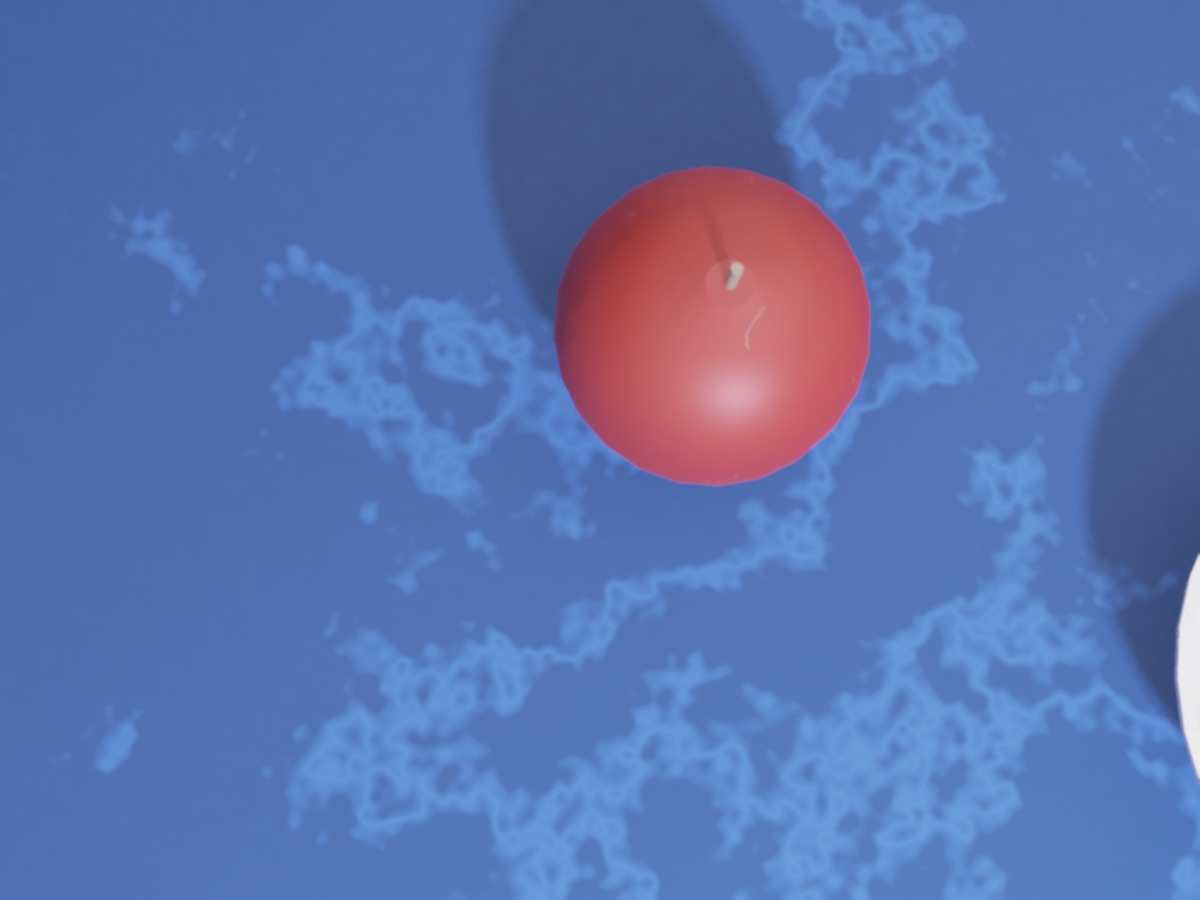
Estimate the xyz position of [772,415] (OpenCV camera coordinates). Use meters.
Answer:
(0.037, -0.007, 0.287)

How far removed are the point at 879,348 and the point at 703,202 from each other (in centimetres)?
8.4

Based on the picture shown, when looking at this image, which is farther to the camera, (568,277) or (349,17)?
(349,17)

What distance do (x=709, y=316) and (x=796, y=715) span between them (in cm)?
11.0

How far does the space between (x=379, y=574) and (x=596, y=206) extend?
0.363 feet

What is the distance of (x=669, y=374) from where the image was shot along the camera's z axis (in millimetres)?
283

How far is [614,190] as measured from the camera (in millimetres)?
355

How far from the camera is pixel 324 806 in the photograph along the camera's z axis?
1.062 ft

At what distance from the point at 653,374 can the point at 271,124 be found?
13.9 cm

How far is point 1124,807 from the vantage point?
331 millimetres

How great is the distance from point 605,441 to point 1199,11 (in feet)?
0.695

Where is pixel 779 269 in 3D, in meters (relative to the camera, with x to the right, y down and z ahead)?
(0.038, -0.038, 0.283)

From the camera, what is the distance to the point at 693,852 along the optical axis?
1.066 feet

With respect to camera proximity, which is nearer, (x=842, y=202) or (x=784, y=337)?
(x=784, y=337)

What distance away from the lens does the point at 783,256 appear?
0.284 m

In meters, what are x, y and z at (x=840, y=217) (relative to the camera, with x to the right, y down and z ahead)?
(0.064, -0.061, 0.356)

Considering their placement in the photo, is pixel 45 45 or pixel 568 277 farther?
pixel 45 45

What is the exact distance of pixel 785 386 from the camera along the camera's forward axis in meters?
0.284

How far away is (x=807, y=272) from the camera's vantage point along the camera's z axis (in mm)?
285

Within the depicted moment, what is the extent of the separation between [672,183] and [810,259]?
35mm

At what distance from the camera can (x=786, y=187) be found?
0.993 feet
